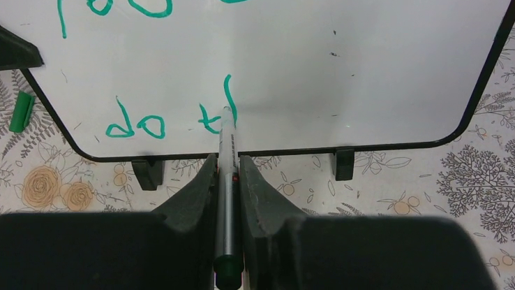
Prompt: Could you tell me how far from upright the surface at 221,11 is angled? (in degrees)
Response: about 36 degrees

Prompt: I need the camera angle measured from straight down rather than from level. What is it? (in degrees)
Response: about 12 degrees

